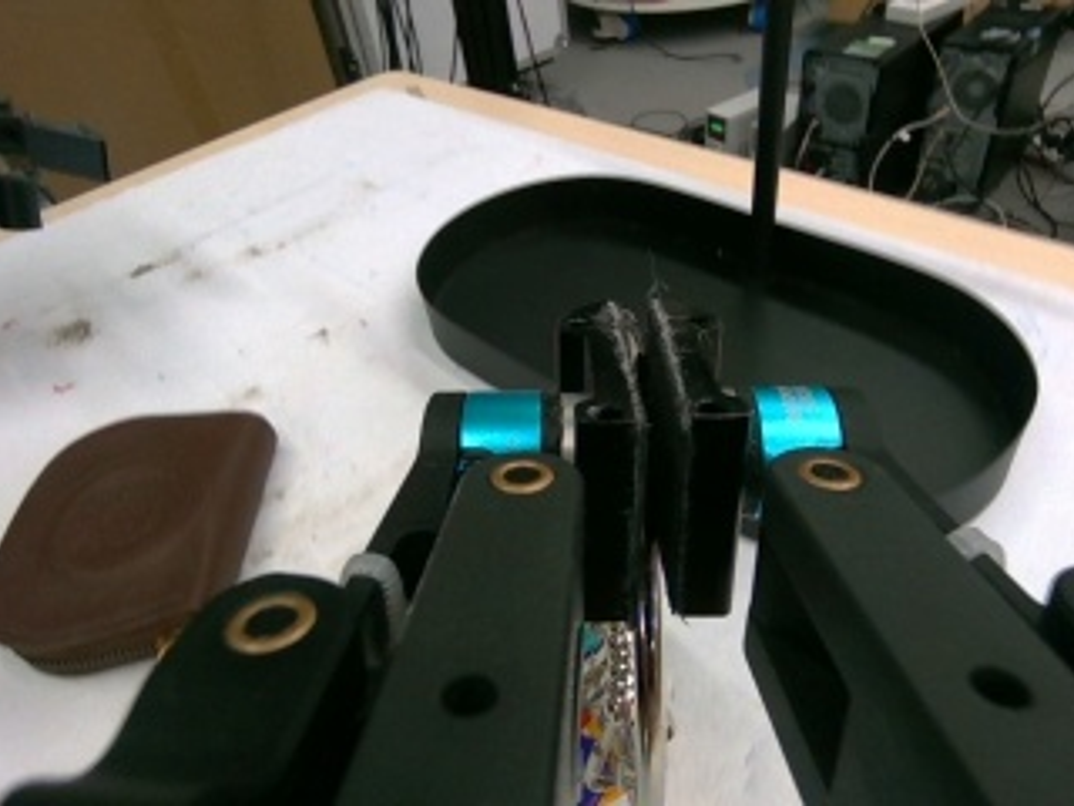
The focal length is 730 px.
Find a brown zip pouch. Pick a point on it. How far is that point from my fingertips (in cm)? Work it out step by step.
Where the fingertips would meet: pixel (631, 444), depth ≈ 11.2 cm
Brown zip pouch: pixel (132, 525), depth ≈ 26.6 cm
Ahead = object depth - fingertip depth = 26.6 - 11.2 = 15.4 cm
Right of the fingertips ≈ -17.1 cm
Down from the fingertips ≈ 3.9 cm
Total distance = √(ahead² + right² + down²) = √(15.4² + (-17.1)² + 3.9²) = 23.3 cm
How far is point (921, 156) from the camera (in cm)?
158.6
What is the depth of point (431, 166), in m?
0.536
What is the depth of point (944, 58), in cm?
145.9
